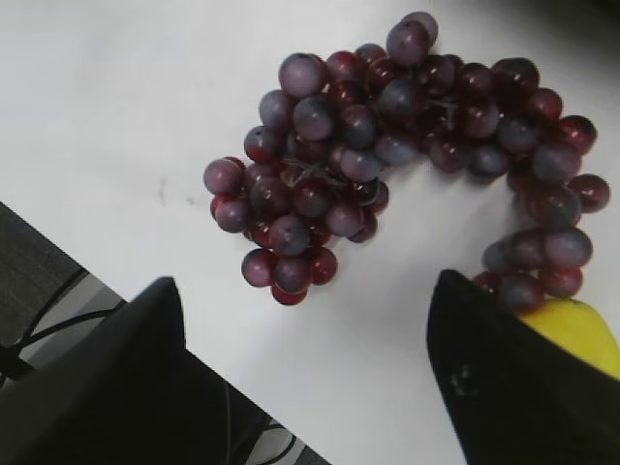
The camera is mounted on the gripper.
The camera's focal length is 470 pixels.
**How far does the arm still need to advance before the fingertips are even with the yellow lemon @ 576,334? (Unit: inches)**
roughly 1.9 in

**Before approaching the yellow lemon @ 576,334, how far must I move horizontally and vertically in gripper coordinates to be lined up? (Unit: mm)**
right by 107 mm, down by 48 mm

